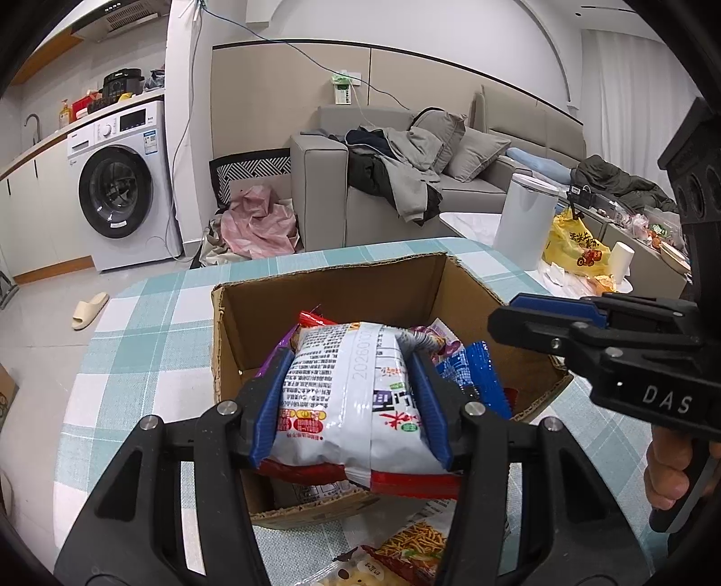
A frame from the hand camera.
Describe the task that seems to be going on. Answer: Moving packets into or out of a box
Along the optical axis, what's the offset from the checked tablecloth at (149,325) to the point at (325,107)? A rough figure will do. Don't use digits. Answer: one hundred seventy-two centimetres
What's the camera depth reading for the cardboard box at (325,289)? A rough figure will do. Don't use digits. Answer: twenty-seven centimetres
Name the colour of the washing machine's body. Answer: White
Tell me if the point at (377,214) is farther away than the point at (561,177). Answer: nope
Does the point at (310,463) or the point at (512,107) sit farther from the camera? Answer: the point at (512,107)
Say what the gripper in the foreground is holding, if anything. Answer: A white and red snack packet
